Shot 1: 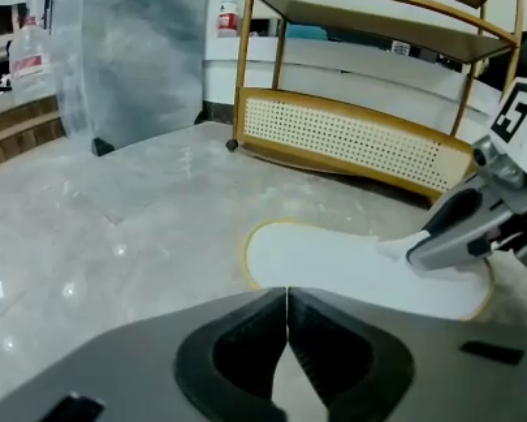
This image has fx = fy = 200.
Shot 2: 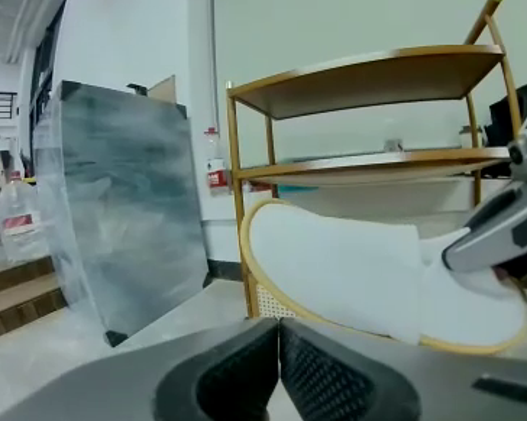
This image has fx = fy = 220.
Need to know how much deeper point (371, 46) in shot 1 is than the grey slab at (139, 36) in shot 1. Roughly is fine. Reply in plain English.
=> My estimate is 11 centimeters.
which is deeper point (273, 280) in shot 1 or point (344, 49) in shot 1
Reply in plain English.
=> Point (344, 49) in shot 1 is further away.
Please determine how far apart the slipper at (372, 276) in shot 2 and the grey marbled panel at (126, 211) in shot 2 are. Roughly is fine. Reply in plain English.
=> About 74 centimeters.
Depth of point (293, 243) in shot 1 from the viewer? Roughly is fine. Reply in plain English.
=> Approximately 23 centimeters.
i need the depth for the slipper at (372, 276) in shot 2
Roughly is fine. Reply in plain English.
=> I'd estimate 16 centimeters.
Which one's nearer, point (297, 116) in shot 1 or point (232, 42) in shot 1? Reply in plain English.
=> Point (297, 116) in shot 1 is closest.
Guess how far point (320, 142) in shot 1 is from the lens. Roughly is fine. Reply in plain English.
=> Its depth is about 45 centimeters.
